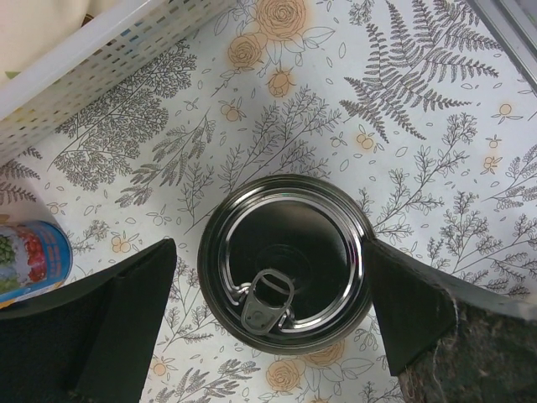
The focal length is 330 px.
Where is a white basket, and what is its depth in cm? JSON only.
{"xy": [60, 98], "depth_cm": 22.3}
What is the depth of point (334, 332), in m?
0.151
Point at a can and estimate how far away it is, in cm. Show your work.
Pixel: (282, 274)
Endpoints: (281, 353), (288, 174)
Span in pixels = sqrt((288 - 281)^2 + (353 - 174)^2) = 179 px
Physical span: about 8.3 cm
Depth = focal length * physical span / span in pixels = 330 * 8.3 / 179 = 15.3 cm
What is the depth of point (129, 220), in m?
0.275
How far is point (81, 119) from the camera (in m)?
0.277
